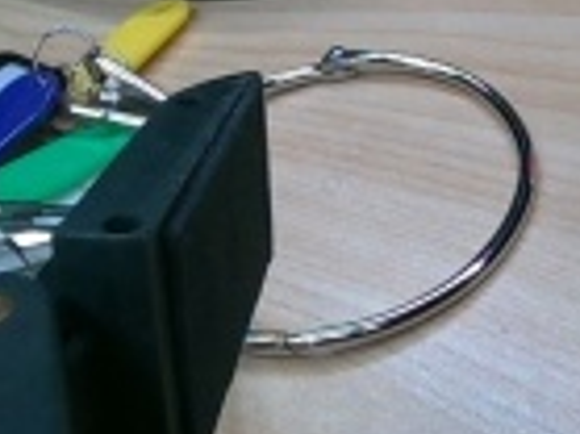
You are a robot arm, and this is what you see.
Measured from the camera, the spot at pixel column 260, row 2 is 26 centimetres away.
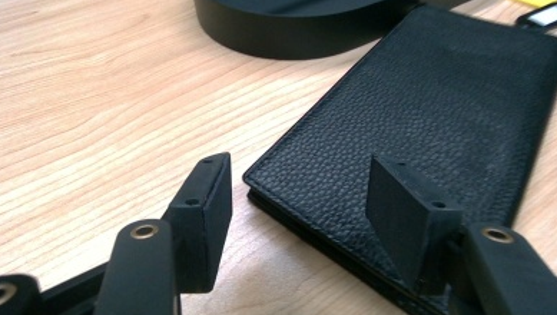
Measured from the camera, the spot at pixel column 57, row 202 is 14 centimetres away.
